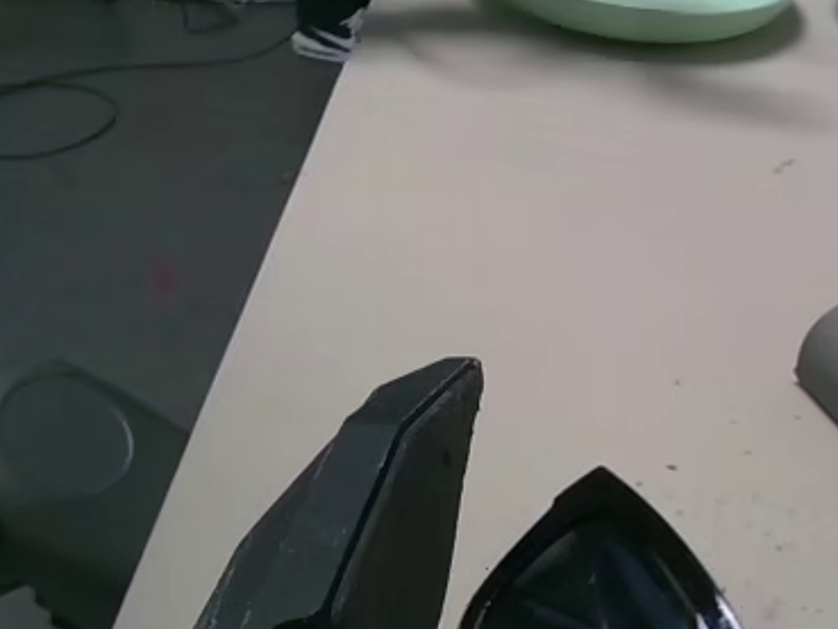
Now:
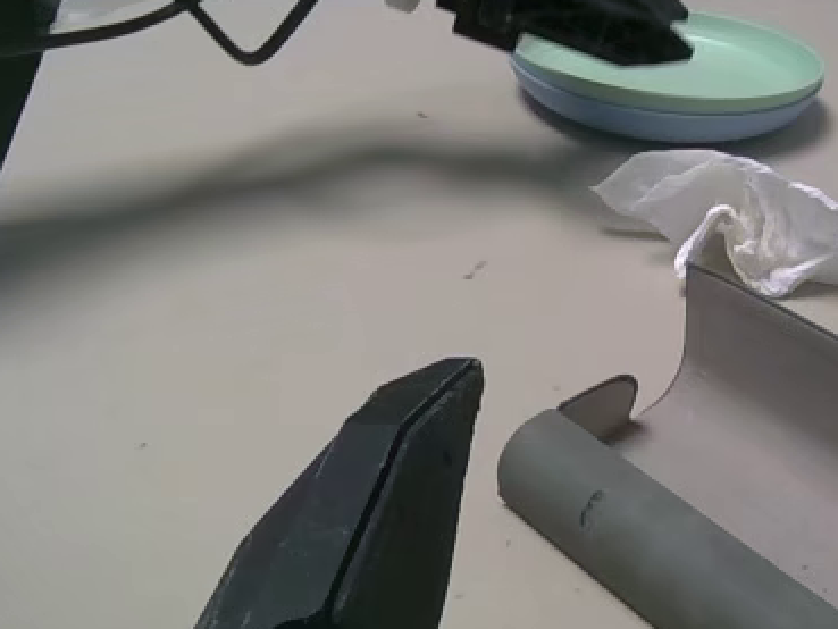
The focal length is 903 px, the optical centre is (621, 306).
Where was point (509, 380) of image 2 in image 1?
[809, 274]
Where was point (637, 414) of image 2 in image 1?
out of view
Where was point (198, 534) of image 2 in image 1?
[517, 343]
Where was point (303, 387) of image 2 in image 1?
[615, 238]
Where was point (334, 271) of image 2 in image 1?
[649, 143]
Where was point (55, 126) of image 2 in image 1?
out of view
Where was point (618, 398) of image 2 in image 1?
out of view
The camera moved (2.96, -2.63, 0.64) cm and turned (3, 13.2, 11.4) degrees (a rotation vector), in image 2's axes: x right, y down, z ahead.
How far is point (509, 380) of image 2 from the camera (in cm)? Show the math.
In image 1: (809, 274)
Lens distortion: small
Without the rotation = (809, 274) rotated by (-3, -13.2, -11.4) degrees = (594, 306)
Parallax in x = 594 − 509 = 85 px
Pixels from centre = 594 − 621 = -27 px
Depth = (focal length × move right − pixels from centre × move ahead) / parallax = (903 × 2.96 − (-27) × 0.64) / 85 = (2672.88 − (-17.28)) / 85 = 2690.16 / 85 = 31.6 cm
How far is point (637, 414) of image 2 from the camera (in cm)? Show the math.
In image 1: out of view, so can't triangulate
Depth by eye ≈ 30.3 cm
